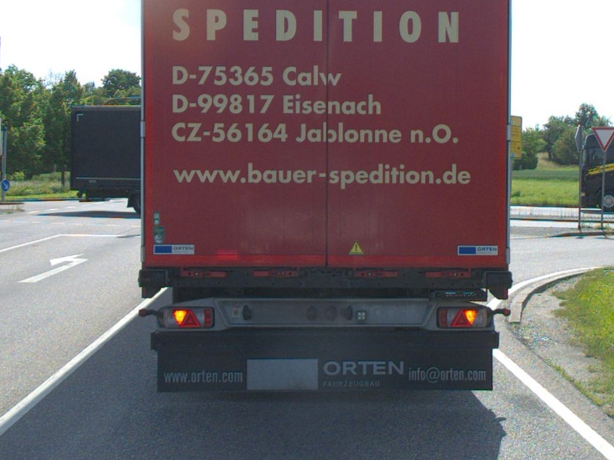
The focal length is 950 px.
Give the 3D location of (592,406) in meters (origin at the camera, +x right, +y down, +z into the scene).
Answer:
(1.98, 1.17, 6.59)

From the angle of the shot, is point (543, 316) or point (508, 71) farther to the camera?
point (543, 316)

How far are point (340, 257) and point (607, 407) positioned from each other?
2.08m

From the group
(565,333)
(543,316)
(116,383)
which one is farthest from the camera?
(543,316)

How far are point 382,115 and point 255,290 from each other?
5.11 ft

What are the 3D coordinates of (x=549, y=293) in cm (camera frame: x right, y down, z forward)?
(348, 87, 1352)

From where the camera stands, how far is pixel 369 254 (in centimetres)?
648

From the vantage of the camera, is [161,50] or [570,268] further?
[570,268]

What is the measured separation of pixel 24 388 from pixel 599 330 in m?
5.96

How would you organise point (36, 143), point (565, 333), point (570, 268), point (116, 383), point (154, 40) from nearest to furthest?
1. point (154, 40)
2. point (116, 383)
3. point (565, 333)
4. point (570, 268)
5. point (36, 143)

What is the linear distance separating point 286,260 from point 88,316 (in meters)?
4.76

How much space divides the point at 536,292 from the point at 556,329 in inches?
106

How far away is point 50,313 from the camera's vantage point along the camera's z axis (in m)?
10.8

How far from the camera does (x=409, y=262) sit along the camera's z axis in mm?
6495

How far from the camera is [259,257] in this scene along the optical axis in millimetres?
6459

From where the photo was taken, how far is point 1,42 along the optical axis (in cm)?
3614

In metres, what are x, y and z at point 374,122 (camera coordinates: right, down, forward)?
(0.47, -0.72, 6.57)

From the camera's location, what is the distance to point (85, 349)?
28.1 ft

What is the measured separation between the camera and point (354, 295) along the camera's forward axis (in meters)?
8.68

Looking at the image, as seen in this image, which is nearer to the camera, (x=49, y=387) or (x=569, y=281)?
(x=49, y=387)

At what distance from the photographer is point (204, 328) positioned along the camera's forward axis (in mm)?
6701

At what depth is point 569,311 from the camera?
37.9ft

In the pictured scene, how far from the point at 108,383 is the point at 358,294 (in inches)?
105
